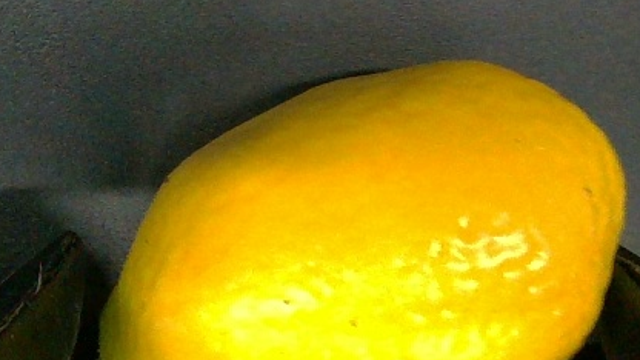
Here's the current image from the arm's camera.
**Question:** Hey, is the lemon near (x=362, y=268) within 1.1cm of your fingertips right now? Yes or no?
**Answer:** no

